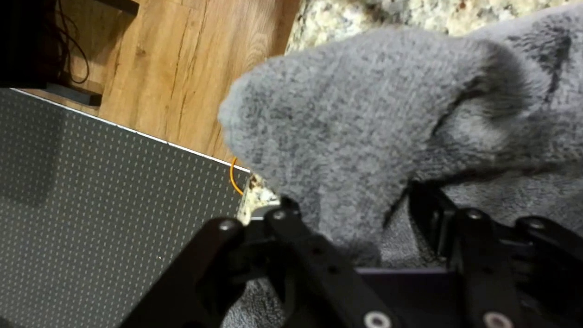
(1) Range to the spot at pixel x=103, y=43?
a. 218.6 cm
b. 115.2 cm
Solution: b
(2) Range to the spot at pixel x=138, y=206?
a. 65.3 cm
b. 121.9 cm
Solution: b
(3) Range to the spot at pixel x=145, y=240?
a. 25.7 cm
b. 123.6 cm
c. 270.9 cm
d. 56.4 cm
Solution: b
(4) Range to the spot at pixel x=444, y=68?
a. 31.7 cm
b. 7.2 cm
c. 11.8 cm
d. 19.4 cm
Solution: c
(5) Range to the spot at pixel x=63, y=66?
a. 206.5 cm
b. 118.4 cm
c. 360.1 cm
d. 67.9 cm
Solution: b
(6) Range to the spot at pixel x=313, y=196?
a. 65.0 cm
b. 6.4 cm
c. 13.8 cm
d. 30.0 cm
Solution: c
